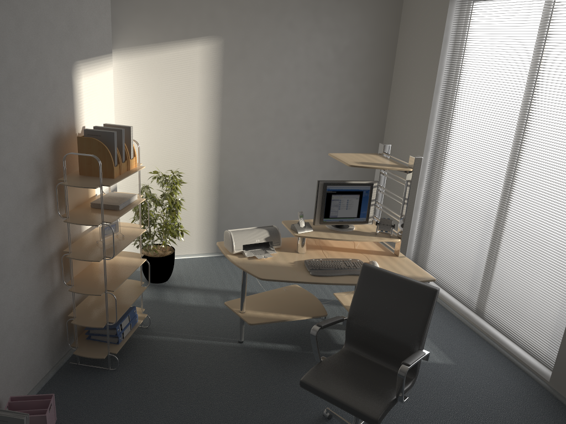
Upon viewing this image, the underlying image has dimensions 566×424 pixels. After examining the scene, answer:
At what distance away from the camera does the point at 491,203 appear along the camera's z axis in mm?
4271

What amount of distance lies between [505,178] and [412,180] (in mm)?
911

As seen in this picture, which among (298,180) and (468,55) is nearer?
(468,55)

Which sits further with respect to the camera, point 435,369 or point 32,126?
point 435,369

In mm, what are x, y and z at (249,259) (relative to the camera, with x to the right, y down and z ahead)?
(-256, 361, 3747)

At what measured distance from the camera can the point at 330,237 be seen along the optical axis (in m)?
3.88

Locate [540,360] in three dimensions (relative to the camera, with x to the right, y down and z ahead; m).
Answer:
(2.01, 1.16, 3.83)

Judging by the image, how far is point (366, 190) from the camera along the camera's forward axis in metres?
3.97

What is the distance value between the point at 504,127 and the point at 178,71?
9.87 ft

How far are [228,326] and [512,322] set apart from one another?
2.39 m

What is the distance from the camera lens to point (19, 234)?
292cm

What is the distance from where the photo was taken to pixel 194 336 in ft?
13.1

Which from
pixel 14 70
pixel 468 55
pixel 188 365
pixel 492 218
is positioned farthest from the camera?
pixel 468 55

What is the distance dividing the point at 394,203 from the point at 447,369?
7.20 ft

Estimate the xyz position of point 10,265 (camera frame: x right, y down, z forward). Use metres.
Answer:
(-1.59, 0.31, 2.86)

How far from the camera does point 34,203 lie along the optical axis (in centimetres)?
303

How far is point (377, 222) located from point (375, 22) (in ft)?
8.12

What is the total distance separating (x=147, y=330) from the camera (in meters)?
4.02

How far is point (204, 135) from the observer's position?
5048 mm

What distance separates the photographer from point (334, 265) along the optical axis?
3.70 m

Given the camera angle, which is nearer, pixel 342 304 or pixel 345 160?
pixel 345 160

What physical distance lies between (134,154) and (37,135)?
27.4 inches

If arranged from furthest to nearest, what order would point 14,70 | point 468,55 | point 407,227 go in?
point 468,55
point 407,227
point 14,70
